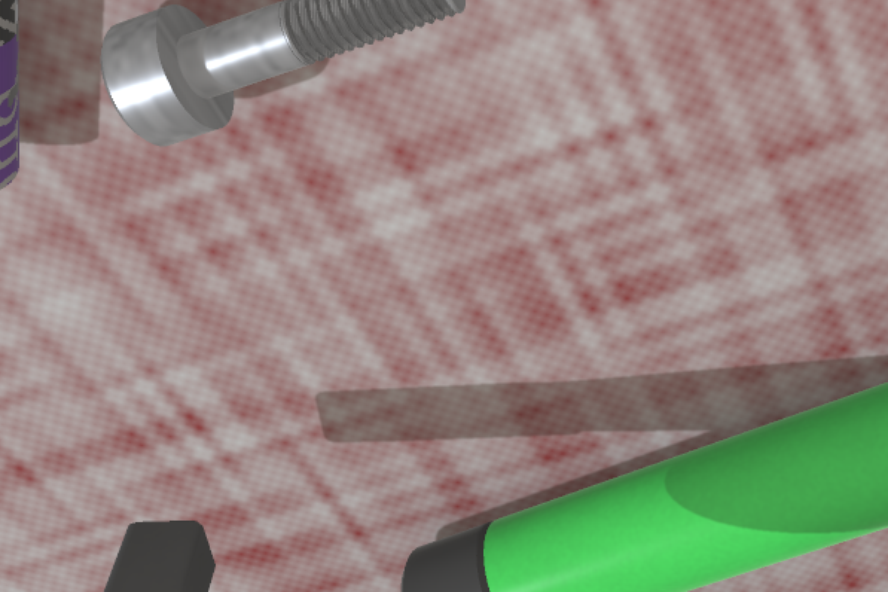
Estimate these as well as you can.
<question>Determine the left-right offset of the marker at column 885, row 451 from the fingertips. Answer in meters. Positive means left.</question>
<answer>-0.030</answer>
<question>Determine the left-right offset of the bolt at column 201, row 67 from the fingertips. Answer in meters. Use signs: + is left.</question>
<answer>0.034</answer>
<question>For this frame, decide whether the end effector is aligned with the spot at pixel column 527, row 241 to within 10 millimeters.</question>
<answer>No.</answer>
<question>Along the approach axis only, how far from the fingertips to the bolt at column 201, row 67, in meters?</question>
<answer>0.008</answer>
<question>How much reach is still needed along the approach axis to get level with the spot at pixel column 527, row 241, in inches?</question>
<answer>0.7</answer>
